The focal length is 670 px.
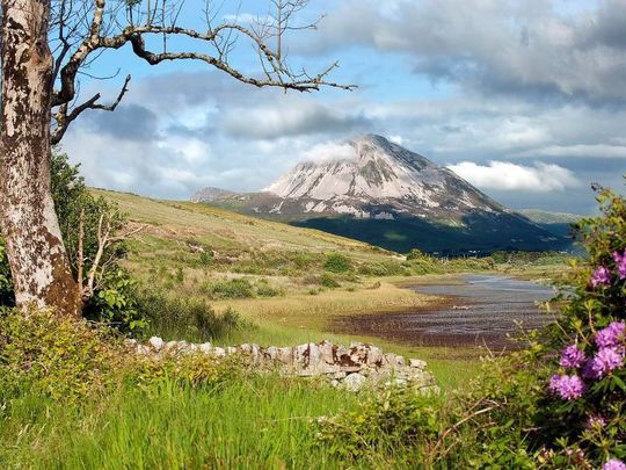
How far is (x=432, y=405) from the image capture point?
6050mm

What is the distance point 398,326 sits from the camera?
32986mm

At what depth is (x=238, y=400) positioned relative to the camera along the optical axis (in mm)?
6880

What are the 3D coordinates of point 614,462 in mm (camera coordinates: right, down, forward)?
(1555, 1170, 3440)

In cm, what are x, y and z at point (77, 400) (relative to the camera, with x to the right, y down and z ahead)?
(-292, 205, 840)

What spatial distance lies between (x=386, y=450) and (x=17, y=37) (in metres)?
9.54

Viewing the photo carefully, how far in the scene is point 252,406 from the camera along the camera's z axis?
703 centimetres

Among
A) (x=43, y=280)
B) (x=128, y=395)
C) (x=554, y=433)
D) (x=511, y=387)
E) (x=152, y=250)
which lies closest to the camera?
(x=554, y=433)

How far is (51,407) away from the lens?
7.98 meters

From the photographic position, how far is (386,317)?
37.7m

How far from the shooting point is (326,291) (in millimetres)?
53958

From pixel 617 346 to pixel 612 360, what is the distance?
9cm

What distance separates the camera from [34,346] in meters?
9.80

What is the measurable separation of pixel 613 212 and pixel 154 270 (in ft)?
165

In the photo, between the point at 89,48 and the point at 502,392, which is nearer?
the point at 502,392

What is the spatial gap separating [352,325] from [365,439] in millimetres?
27726

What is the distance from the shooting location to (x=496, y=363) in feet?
17.8

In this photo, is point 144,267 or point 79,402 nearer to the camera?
point 79,402

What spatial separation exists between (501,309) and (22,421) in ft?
125

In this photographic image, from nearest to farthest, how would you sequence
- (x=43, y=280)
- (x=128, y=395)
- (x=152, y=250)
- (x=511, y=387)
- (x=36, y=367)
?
(x=511, y=387) → (x=128, y=395) → (x=36, y=367) → (x=43, y=280) → (x=152, y=250)

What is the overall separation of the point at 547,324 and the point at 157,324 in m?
16.2

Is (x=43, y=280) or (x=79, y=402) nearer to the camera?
(x=79, y=402)

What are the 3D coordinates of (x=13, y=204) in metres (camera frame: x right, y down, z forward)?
(-4.97, -0.50, 11.28)
